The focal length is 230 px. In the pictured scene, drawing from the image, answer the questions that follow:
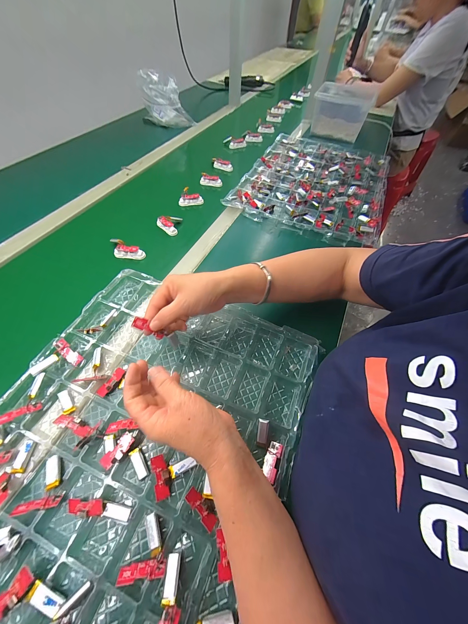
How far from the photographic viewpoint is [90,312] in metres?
0.38

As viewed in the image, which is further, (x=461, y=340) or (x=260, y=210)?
(x=260, y=210)

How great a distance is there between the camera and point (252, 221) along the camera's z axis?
1.829ft

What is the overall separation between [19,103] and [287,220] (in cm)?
105.4

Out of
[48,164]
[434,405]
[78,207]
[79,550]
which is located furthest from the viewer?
[48,164]

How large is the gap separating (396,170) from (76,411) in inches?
70.52

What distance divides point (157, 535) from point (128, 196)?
72.7cm

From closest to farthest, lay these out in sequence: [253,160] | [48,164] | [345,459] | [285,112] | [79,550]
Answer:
1. [345,459]
2. [79,550]
3. [48,164]
4. [253,160]
5. [285,112]

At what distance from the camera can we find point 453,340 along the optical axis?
198mm

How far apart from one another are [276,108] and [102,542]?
137.0 cm

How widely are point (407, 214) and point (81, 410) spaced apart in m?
2.51

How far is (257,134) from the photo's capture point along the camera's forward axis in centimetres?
83.8

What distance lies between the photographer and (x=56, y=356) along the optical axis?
0.33 metres

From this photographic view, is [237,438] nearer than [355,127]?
Yes

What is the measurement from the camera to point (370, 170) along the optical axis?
0.72m

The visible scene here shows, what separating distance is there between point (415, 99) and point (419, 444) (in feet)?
5.09

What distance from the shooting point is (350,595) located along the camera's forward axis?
0.16 m

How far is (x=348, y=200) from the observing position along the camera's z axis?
0.61m

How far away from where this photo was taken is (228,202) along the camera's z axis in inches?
22.26

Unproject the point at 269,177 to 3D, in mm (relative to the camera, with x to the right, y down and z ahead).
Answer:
(102, -389, 662)

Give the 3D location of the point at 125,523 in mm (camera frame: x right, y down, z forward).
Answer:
(-118, 230, 249)

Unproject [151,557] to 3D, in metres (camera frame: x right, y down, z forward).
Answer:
(-0.084, 0.251, 0.235)

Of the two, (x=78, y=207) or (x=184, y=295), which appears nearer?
(x=184, y=295)
